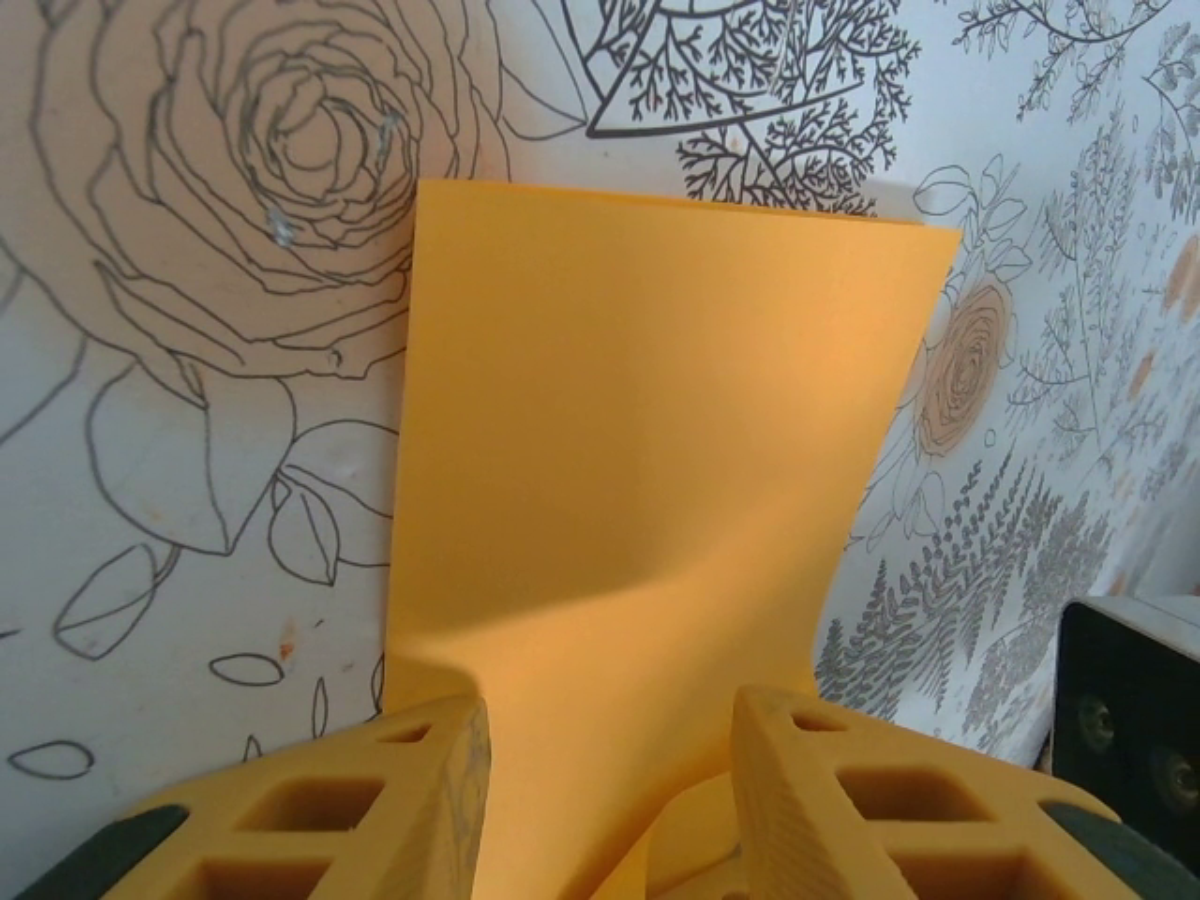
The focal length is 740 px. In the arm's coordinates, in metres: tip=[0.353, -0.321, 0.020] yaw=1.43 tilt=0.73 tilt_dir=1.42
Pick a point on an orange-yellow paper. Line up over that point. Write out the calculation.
Orange-yellow paper: pixel (651, 385)
Going straight down, the gripper lands at: (557, 684)
Error right in the picture: about 0.016 m
Error up in the picture: about 0.040 m
Picture right, in the arm's axes = (cos(yaw), sin(yaw)) = (cos(1.43), sin(1.43)) = (0.140, 0.990)
Picture up, in the arm's axes = (-sin(yaw), cos(yaw)) = (-0.990, 0.140)
Move = error right * picture right + error up * picture up = 0.016 * (0.140, 0.990) + 0.040 * (-0.990, 0.140) = (-0.037, 0.021) m
Goal = tip + move = (0.353, -0.321) + (-0.037, 0.021) = (0.316, -0.300) m
Length of the move = sqrt((-0.037)^2 + 0.021^2) = 0.043 m
Already lined up (within 0.02 m)? 0.043 >= 0.02, so no
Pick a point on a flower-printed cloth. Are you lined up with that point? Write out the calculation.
Flower-printed cloth: pixel (218, 158)
Going straight down, the gripper lands at: (557, 684)
Error right in the picture: about -0.028 m
Error up in the picture: about 0.069 m
Picture right, in the arm's axes = (cos(yaw), sin(yaw)) = (cos(1.43), sin(1.43)) = (0.140, 0.990)
Picture up, in the arm's axes = (-sin(yaw), cos(yaw)) = (-0.990, 0.140)
Move = error right * picture right + error up * picture up = -0.028 * (0.140, 0.990) + 0.069 * (-0.990, 0.140) = (-0.072, -0.018) m
Goal = tip + move = (0.353, -0.321) + (-0.072, -0.018) = (0.281, -0.339) m
Length of the move = sqrt((-0.072)^2 + (-0.018)^2) = 0.074 m
Lined up (within 0.02 m)? 0.074 >= 0.02, so no
